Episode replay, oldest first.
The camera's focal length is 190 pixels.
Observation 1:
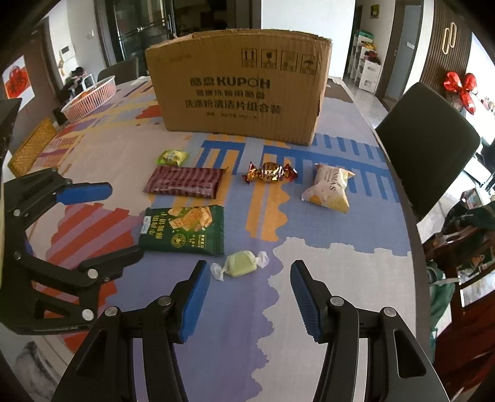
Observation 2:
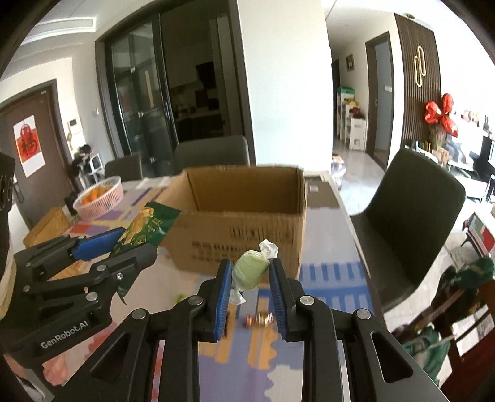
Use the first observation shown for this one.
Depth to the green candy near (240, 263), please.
Roughly 6.0 inches
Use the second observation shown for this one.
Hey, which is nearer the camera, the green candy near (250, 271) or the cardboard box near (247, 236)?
The green candy
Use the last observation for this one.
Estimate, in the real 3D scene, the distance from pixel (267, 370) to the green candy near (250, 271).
Roughly 7.4 inches
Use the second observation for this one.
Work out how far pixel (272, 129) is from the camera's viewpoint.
Roughly 50.6 inches
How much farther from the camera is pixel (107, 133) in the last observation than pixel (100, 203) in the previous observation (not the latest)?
51.1 inches
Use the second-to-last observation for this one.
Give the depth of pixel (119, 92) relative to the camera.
Roughly 19.3 inches
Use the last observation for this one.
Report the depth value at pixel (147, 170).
Roughly 73.0 inches
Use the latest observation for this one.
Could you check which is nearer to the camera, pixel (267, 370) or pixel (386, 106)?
Pixel (267, 370)
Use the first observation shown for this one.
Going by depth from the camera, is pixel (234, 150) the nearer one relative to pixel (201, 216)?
No
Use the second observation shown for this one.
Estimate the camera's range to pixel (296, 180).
Roughly 13.2 inches
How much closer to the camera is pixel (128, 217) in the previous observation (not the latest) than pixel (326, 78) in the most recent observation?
31.5 inches
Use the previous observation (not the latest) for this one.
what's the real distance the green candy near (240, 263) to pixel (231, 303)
Roughly 1.4 inches
